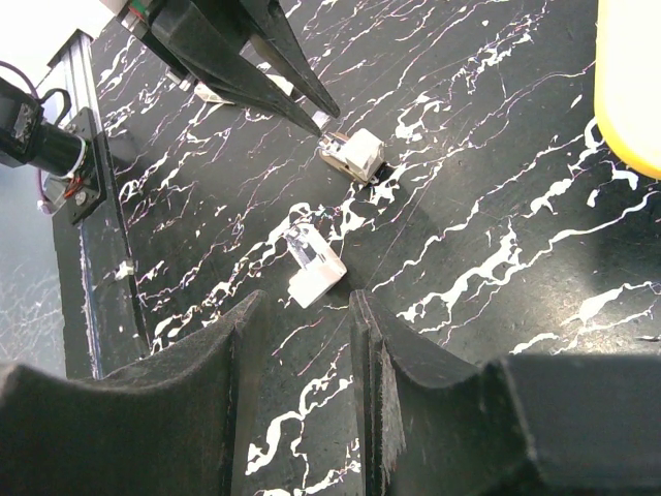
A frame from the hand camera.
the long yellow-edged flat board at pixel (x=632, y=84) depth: 118 mm
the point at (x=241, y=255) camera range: 372 mm
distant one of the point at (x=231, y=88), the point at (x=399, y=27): the point at (x=399, y=27)
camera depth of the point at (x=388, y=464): 89 mm
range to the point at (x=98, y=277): 482 mm
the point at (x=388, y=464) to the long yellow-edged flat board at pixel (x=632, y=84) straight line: 126 mm
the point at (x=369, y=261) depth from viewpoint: 305 mm
